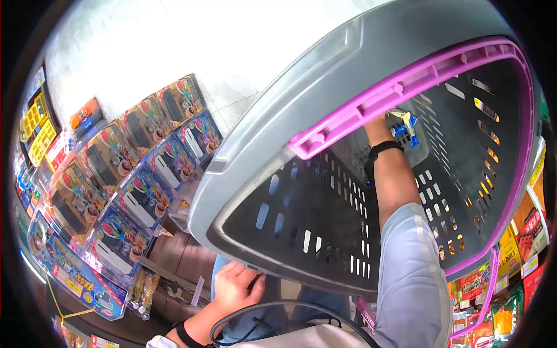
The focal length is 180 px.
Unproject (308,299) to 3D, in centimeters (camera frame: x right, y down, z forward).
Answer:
(6.2, 32.8, 41.8)

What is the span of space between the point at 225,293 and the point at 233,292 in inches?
0.70

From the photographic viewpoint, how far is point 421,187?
1.580ft

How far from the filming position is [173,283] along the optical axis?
0.392m

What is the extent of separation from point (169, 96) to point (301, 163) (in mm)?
453

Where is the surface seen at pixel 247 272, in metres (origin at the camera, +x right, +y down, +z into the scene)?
(-0.060, 0.143, 0.252)

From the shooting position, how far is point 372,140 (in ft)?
1.083

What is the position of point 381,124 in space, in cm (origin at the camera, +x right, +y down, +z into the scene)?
(20.6, -12.5, 32.9)

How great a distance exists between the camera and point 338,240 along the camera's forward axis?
37.7cm

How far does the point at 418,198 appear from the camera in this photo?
0.223 meters

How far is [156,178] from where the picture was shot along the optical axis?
402 mm

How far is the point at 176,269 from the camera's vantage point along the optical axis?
95.4 centimetres

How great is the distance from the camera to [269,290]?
0.321m

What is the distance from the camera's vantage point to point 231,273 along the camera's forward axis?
247 mm
